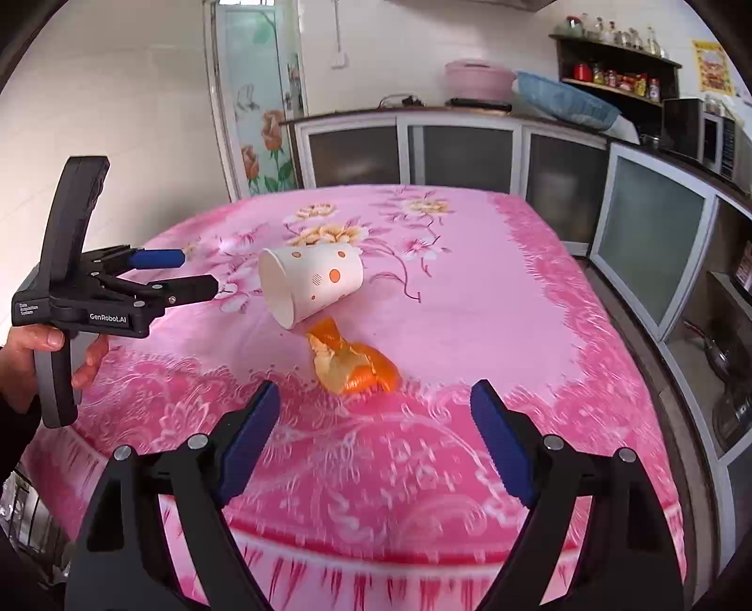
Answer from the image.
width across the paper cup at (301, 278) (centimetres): 6
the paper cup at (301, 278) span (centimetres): 10
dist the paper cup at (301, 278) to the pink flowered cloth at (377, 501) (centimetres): 17
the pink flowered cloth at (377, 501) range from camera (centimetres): 14
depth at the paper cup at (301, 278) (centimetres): 23
